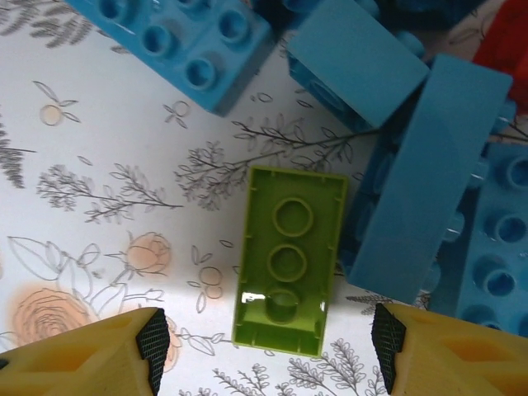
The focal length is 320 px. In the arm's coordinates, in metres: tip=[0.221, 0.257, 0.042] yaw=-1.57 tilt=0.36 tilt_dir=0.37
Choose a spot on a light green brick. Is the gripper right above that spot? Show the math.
Light green brick: pixel (289, 260)
Spot straight below the gripper: (277, 292)
Error right in the image ≈ 0.005 m
Error up in the image ≈ 0.012 m
Image right, in the arm's axes = (cos(yaw), sin(yaw)) = (cos(-1.57), sin(-1.57)) = (0.001, -1.000)
Image up, in the arm's axes = (-sin(yaw), cos(yaw)) = (1.000, 0.001)
Move = error right * image right + error up * image up = 0.005 * (0.001, -1.000) + 0.012 * (1.000, 0.001) = (0.012, -0.005) m
Goal = tip + move = (0.221, 0.257) + (0.012, -0.005) = (0.233, 0.252) m
Distance to move = sqrt(0.012^2 + (-0.005)^2) = 0.013 m
Lined up (within 0.02 m)? 0.013 < 0.02, so yes
